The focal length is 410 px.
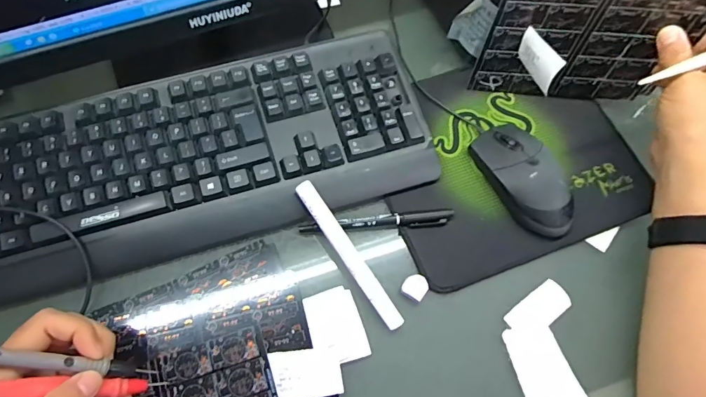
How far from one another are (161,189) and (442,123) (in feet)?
0.906

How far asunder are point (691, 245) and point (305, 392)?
0.317m

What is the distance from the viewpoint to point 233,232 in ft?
1.170

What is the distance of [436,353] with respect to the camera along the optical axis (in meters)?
0.349

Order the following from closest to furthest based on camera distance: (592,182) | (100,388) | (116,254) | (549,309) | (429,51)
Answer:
(100,388) < (116,254) < (549,309) < (592,182) < (429,51)

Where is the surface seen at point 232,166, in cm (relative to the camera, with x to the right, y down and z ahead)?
(-10.6, -2.8, 35.2)

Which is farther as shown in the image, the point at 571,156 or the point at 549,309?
the point at 571,156

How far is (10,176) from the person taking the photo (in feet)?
1.045

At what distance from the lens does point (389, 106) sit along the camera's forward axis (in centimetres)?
39.4

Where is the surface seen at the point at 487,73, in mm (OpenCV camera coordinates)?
(132, -124, 436)

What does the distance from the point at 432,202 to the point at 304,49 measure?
190mm

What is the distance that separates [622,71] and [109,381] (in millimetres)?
513

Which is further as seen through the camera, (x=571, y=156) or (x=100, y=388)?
(x=571, y=156)

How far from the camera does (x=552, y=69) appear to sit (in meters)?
0.375

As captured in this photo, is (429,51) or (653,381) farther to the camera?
(429,51)

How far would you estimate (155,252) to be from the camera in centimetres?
34.4

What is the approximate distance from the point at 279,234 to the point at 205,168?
0.087 meters

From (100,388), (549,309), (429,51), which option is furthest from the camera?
(429,51)

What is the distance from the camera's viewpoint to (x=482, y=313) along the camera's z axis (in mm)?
364

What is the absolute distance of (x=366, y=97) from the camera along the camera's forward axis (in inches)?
15.42

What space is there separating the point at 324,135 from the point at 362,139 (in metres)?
0.035

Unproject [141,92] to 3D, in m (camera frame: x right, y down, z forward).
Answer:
(-0.190, -0.095, 0.358)

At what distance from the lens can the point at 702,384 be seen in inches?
12.40
